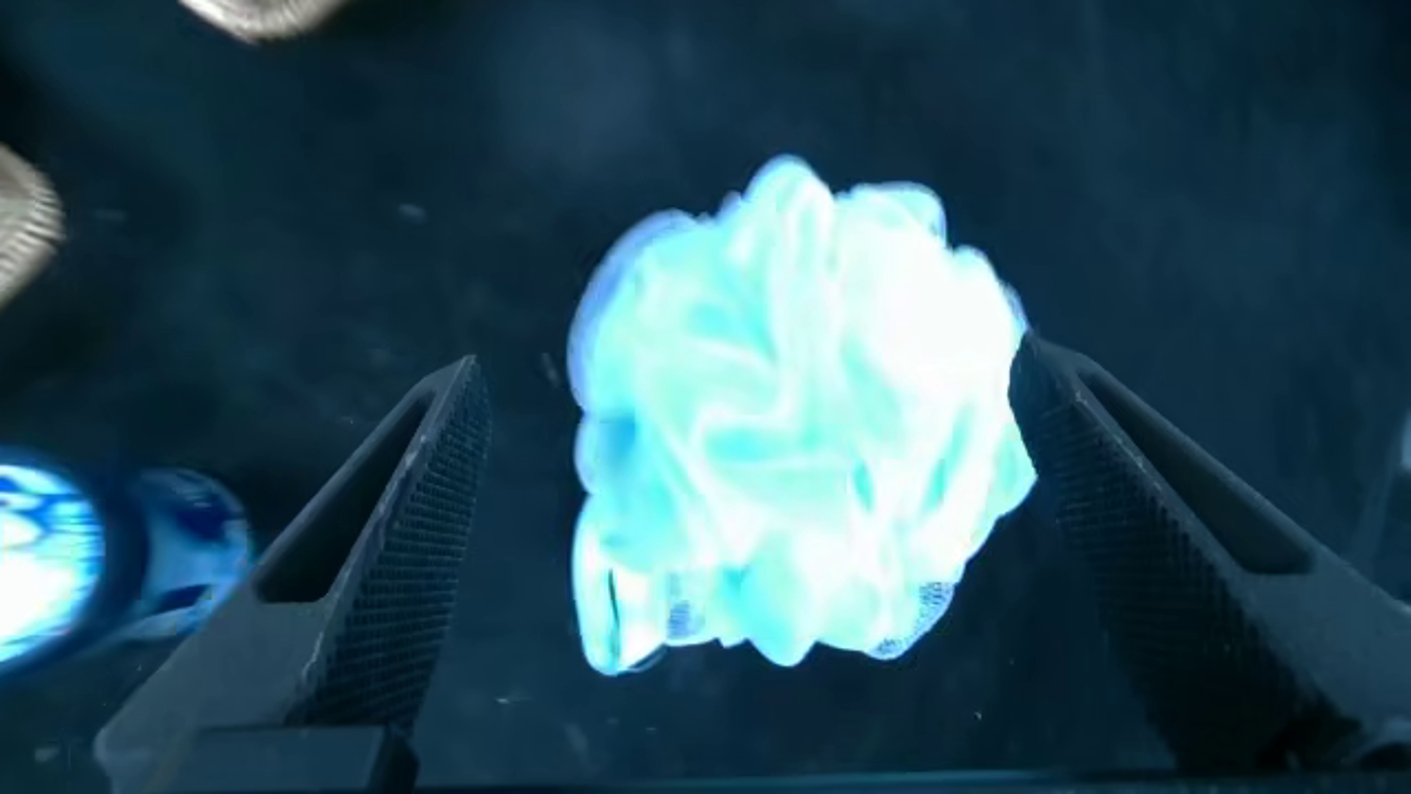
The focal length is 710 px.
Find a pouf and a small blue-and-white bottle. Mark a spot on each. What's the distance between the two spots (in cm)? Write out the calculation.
Pouf: at (796, 442), depth ≈ 15.9 cm
Small blue-and-white bottle: at (91, 550), depth ≈ 14.5 cm
Difference in the image plane ≈ 14.8 cm
Depth difference = 15.9 - 14.5 = 1.4 cm
Total distance = sqrt(difference in the image plane^2 + depth difference^2) = sqrt(14.8^2 + 1.4^2) = 14.9 cm
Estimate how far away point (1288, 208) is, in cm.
33.9
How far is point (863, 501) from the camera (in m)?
0.160
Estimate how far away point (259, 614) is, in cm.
7.2
